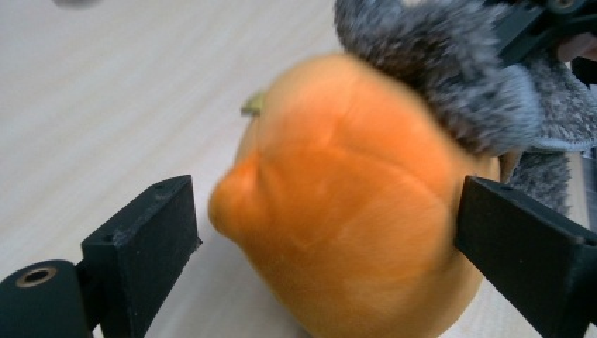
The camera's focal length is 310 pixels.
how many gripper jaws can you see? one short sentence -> Two black gripper jaws are visible.
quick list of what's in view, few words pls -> orange plush, grey fuzzy item, black gripper jaws, pale surface
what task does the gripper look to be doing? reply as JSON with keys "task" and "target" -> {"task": "grasping or releasing a soft toy", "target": "orange plush"}
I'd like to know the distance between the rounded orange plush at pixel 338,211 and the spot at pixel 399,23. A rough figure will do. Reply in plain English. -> The 3D distance between the rounded orange plush at pixel 338,211 and the spot at pixel 399,23 comes to 3 inches.
